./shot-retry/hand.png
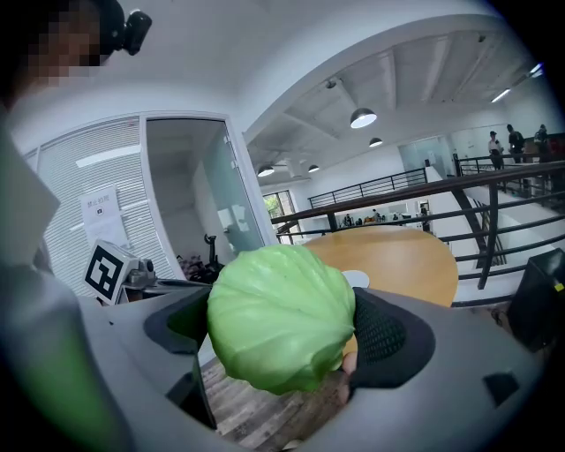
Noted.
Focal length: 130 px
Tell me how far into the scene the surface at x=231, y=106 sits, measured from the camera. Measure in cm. 142
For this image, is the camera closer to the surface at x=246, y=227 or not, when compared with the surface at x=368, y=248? no
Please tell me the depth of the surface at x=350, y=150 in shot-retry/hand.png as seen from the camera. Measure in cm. 566
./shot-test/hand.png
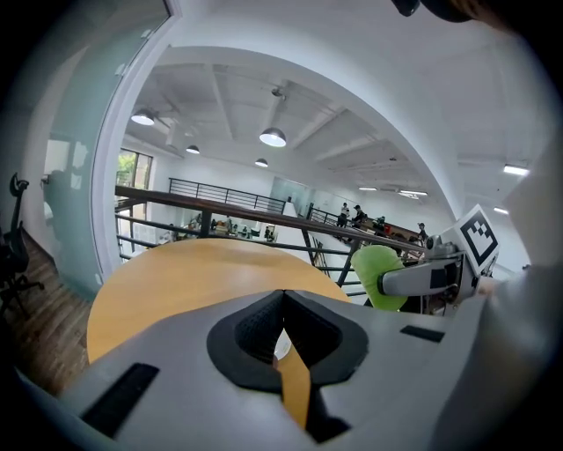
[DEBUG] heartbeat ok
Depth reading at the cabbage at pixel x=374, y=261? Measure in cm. 14
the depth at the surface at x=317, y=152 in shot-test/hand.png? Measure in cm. 599
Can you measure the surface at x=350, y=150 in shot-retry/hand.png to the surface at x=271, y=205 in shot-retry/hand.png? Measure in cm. 480
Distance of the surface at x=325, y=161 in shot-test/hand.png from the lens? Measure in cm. 649
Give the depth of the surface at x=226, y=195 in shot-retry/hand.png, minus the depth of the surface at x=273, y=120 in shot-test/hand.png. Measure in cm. -214
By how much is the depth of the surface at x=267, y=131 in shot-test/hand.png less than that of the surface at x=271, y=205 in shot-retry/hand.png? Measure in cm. 444
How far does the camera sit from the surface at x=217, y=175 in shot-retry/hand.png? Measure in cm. 184
